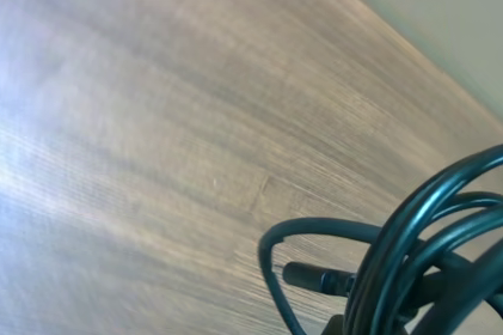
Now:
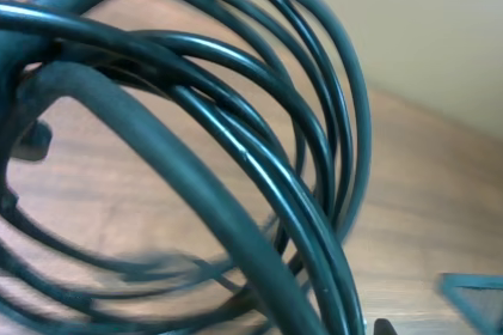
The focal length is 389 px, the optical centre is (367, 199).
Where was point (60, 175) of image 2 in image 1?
[238, 137]
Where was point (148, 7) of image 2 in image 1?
[343, 5]
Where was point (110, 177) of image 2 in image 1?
[275, 152]
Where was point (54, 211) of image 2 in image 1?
[226, 168]
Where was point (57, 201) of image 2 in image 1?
[231, 161]
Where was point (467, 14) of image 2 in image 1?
out of view
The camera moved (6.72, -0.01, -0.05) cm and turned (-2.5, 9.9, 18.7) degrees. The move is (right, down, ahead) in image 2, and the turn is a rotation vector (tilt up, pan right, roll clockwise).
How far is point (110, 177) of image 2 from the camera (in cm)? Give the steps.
Match in image 1: (275, 152)
Lens distortion: small
Corrected for the turn = (275, 152) rotated by (2.5, -9.9, -18.7) degrees = (187, 177)
Disparity in x = 187 - 110 = 77 px
Pixels from centre = 187 - 367 = -180 px
Depth = (focal length · move right - pixels from centre · move ahead) / disparity = (389 · 6.72 - (-180) · (-0.05)) / 77 = (2614.08 - 9) / 77 = 2605.08 / 77 = 33.8 cm
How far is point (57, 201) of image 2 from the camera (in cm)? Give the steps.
Match in image 1: (231, 161)
Lens distortion: small
Corrected for the turn = (231, 161) rotated by (2.5, -9.9, -18.7) degrees = (142, 201)
Disparity in x = 142 - 57 = 85 px
Pixels from centre = 142 - 367 = -225 px
Depth = (focal length · move right - pixels from centre · move ahead) / disparity = (389 · 6.72 - (-225) · (-0.05)) / 85 = (2614.08 - 11.25) / 85 = 2602.83 / 85 = 30.6 cm
